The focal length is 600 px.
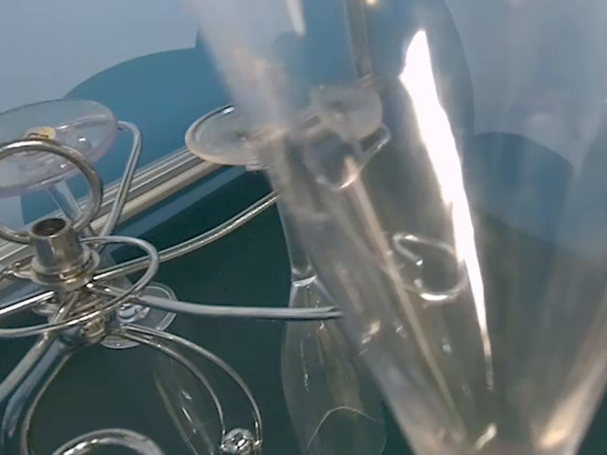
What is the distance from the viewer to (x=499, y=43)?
9.9 cm

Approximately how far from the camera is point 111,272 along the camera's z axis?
23.9cm

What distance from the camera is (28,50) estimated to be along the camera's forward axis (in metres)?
0.676

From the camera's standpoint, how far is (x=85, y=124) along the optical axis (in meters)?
0.325

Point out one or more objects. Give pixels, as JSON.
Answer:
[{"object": "silver wire wine glass rack", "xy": [59, 283]}]

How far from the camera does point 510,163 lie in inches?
4.09

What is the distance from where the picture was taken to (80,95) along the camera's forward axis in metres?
0.725
